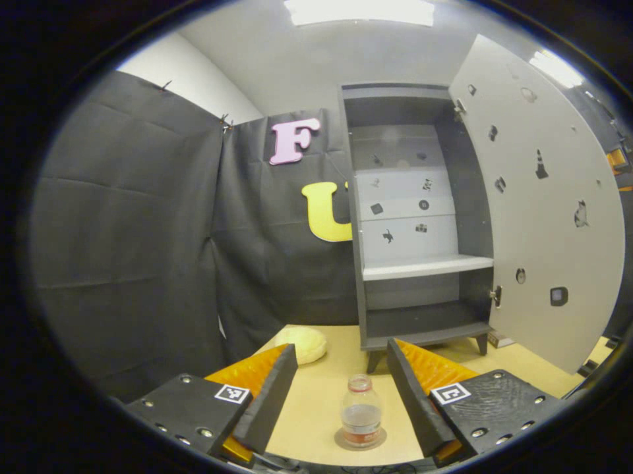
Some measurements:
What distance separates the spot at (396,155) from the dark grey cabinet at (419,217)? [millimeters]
Roughly 318 millimeters.
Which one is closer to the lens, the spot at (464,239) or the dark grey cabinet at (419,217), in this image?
The spot at (464,239), it seems.
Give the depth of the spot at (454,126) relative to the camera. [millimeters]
Somewhere near 548 millimeters.
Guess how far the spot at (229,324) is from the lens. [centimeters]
I'd estimate 105.7 centimeters.
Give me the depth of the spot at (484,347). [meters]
About 0.396 meters.
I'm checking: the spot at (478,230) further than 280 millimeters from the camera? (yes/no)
yes
